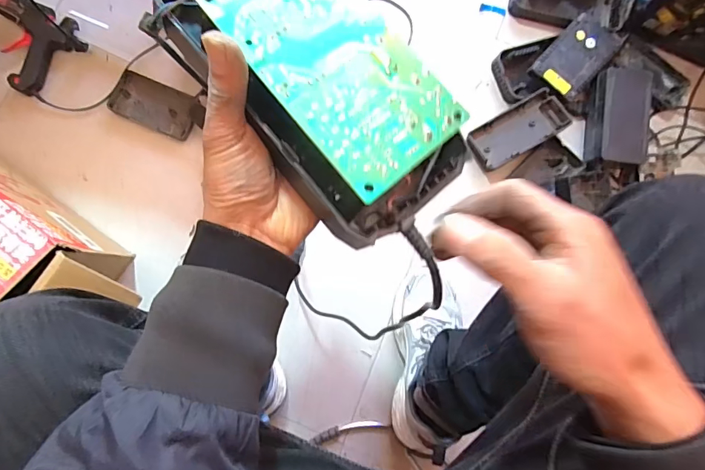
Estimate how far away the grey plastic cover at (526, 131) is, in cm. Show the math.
Edge pixels: (474, 157), (564, 105)
Physical span ≈ 19.1 cm
Apparent span = sqrt((564 - 474)^2 + (157 - 105)^2) = 104 px
Focal length ≈ 450 px
Distance = focal length * physical span / apparent span = 450 * 19.1 / 104 = 82.6 cm
